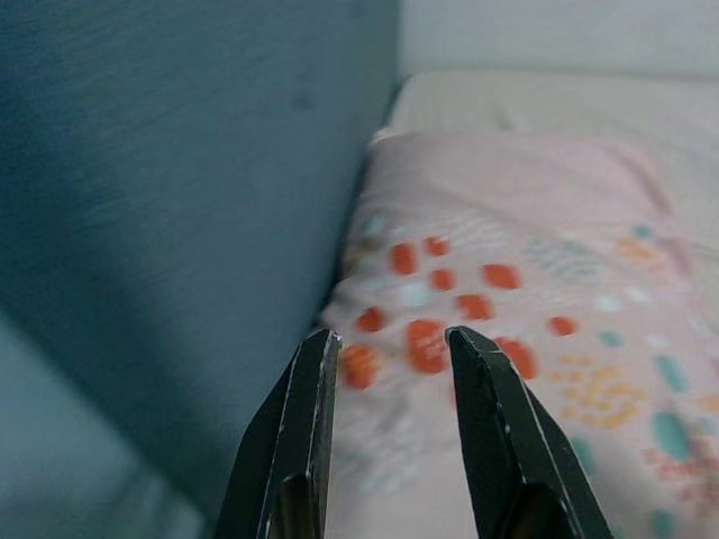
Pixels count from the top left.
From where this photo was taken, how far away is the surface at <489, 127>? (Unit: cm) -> 79.1 centimeters or so.
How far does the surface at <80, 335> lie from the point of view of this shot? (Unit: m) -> 0.201 meters from the camera.
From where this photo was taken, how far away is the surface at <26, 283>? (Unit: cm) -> The depth is 17.7 centimeters.
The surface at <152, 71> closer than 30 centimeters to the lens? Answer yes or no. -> yes
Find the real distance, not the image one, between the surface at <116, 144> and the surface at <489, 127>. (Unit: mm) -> Around 737 millimeters, point to point.
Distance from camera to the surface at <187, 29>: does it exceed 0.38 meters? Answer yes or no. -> no
